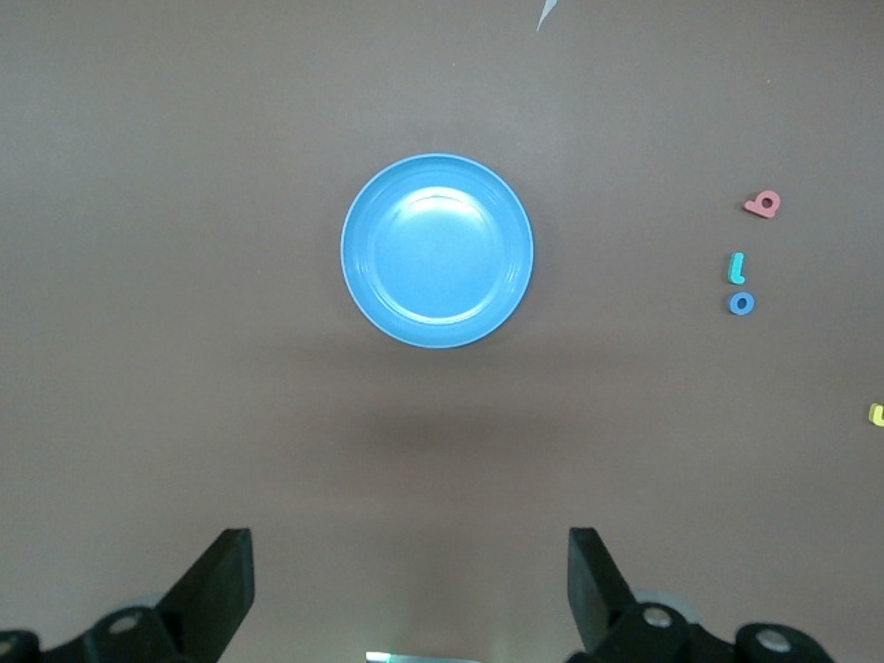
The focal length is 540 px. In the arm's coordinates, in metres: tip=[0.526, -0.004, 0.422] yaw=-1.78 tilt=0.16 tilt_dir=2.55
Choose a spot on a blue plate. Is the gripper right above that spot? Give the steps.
Blue plate: pixel (437, 245)
Where the gripper would land: (459, 304)
Offset right in the picture ≈ -0.023 m
Offset up in the picture ≈ 0.062 m
Picture right, in the arm's axes = (cos(yaw), sin(yaw)) = (cos(-1.78), sin(-1.78)) = (-0.208, -0.978)
Picture up, in the arm's axes = (-sin(yaw), cos(yaw)) = (0.978, -0.208)
Move = offset right × picture right + offset up × picture up = -0.023 × (-0.208, -0.978) + 0.062 × (0.978, -0.208) = (0.065, 0.010) m
New position = tip + move = (0.526, -0.004) + (0.065, 0.010) = (0.591, 0.006) m
Length of the move = √(0.065² + 0.010²) = 0.066 m
Lined up (within 0.02 m)? 0.066 ≥ 0.02, so no
